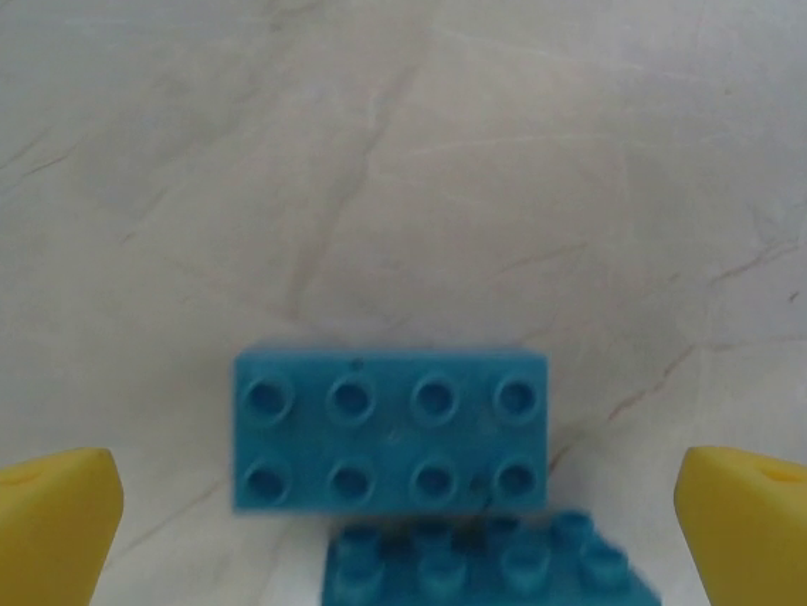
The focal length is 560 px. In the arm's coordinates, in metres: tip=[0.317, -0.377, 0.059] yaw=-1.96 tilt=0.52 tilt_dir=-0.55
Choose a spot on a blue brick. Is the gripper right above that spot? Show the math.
Blue brick: at (362, 432)
Going straight down, the gripper lands at: (389, 451)
Offset right in the image ≈ -0.006 m
Offset up in the image ≈ 0.004 m
Image right, in the arm's axes = (cos(yaw), sin(yaw)) = (cos(-1.96), sin(-1.96)) = (-0.379, -0.925)
Image up, in the arm's axes = (-sin(yaw), cos(yaw)) = (0.925, -0.379)
Move = offset right · image right + offset up · image up = -0.006 · (-0.379, -0.925) + 0.004 · (0.925, -0.379) = (0.006, 0.004) m
New position = tip + move = (0.317, -0.377) + (0.006, 0.004) = (0.323, -0.373) m
Length of the move = √(0.006² + 0.004²) = 0.007 m
Lined up (within 0.02 m)? 0.007 < 0.02, so yes
